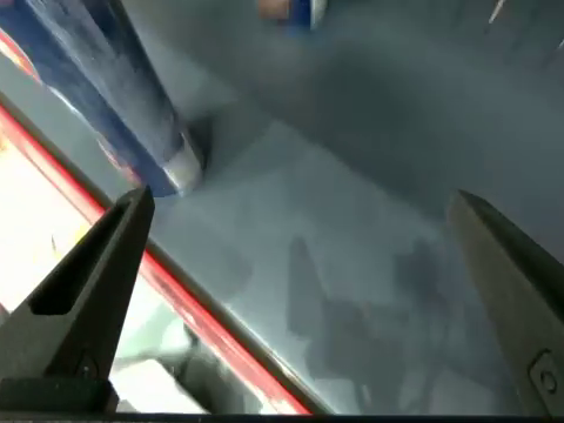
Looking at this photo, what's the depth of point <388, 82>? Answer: About 0.351 m
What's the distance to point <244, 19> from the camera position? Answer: About 0.396 m
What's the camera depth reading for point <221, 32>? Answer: About 0.390 m
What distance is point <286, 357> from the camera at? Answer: About 0.264 m
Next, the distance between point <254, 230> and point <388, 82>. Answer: About 0.184 m
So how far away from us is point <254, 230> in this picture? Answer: About 0.304 m
